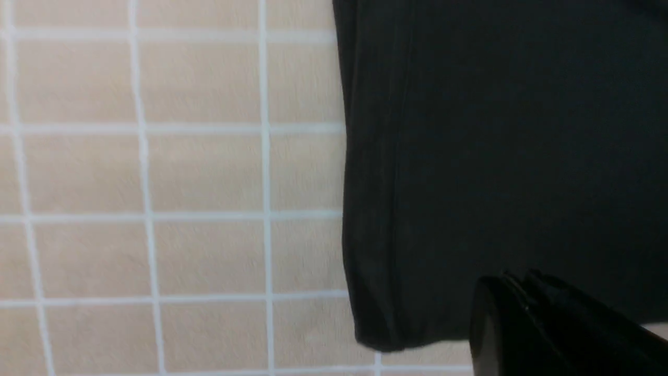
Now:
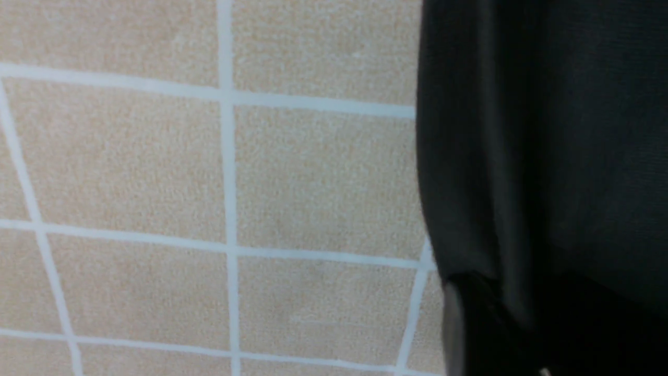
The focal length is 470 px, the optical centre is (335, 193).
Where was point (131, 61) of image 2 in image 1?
[214, 219]
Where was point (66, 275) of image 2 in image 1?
[166, 347]
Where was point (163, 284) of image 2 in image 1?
[223, 343]
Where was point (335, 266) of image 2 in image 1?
[321, 315]
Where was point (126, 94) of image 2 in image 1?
[210, 235]
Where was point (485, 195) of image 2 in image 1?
[389, 260]
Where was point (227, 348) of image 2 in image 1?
out of view
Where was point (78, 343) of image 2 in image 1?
out of view
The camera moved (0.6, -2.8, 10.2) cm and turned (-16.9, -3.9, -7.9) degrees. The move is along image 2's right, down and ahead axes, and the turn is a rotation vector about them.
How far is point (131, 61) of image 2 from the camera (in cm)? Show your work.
Same point in image 1: (214, 219)
Lens distortion: small
With the camera's turn undone = (214, 219) rotated by (16.9, 3.9, 7.9) degrees = (252, 64)
Parallax in x = 252 - 131 = 121 px
Pixels from centre = 252 - 335 = -83 px
Depth = (focal length × move right - pixels from centre × move ahead) / parallax = (470 × 0.6 - (-83) × 10.2) / 121 = (282 - (-846.6)) / 121 = 1128.6 / 121 = 9.3 cm
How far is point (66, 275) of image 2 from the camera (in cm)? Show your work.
Same point in image 1: (166, 347)
Lens distortion: small
With the camera's turn undone = (166, 347) rotated by (16.9, 3.9, 7.9) degrees = (199, 181)
Parallax in x = 199 - 66 = 133 px
Pixels from centre = 199 - 335 = -136 px
Depth = (focal length × move right - pixels from centre × move ahead) / parallax = (470 × 0.6 - (-136) × 10.2) / 133 = (282 - (-1387.2)) / 133 = 1669.2 / 133 = 12.6 cm
